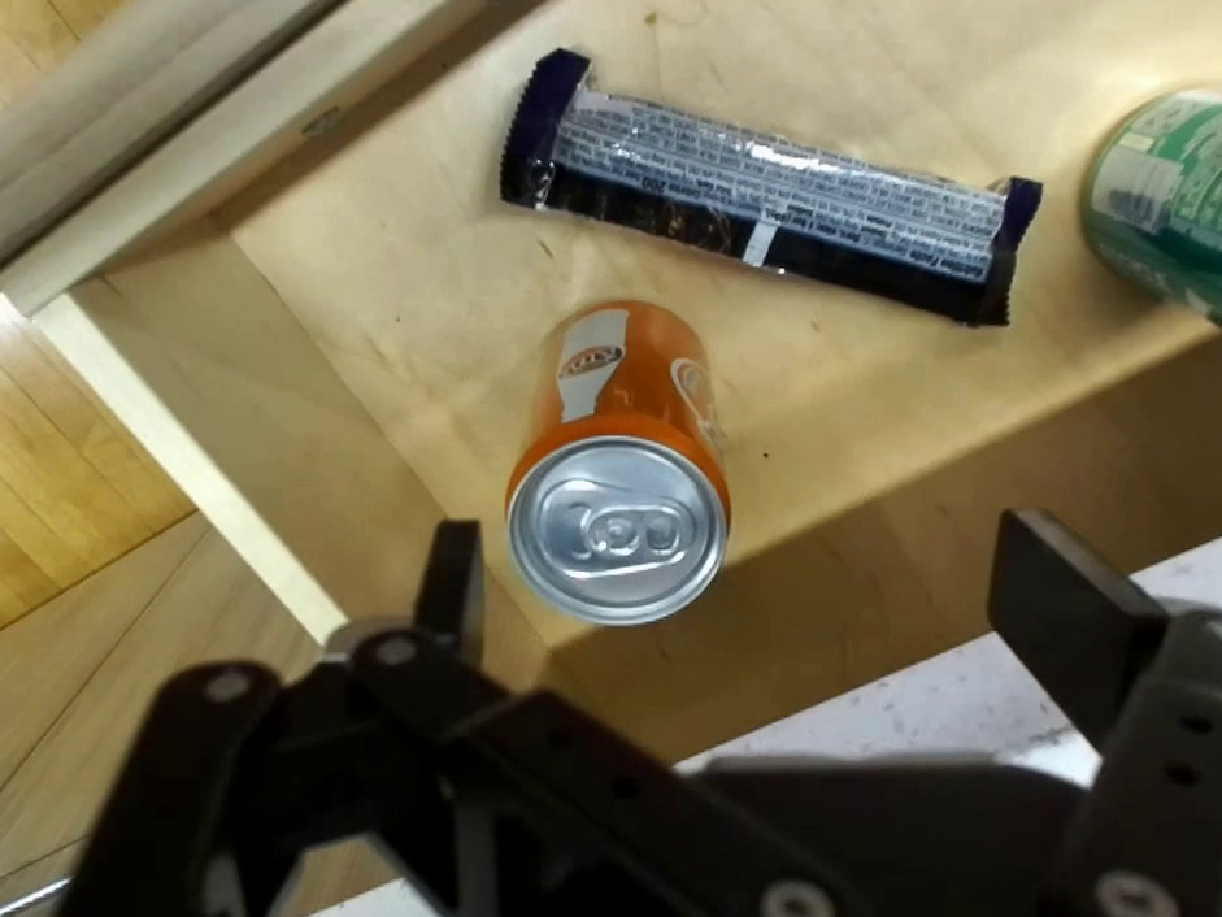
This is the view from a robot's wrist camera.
Prompt: Am I right that the orange soda can is wider than 6 centimeters? Return JSON.
Response: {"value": false}

